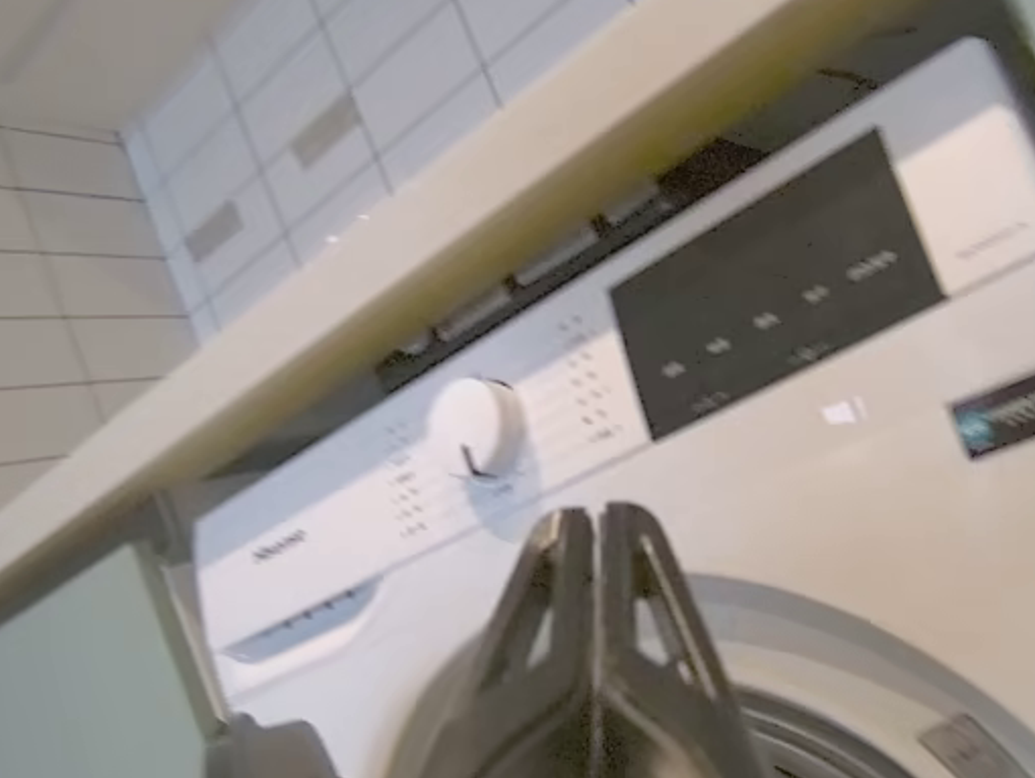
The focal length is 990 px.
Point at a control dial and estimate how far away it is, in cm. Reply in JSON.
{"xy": [479, 405], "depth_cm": 56.4}
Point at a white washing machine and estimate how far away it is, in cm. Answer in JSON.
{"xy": [831, 374], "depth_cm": 43.6}
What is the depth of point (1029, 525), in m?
0.381
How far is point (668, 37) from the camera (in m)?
0.455
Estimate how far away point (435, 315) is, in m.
0.612
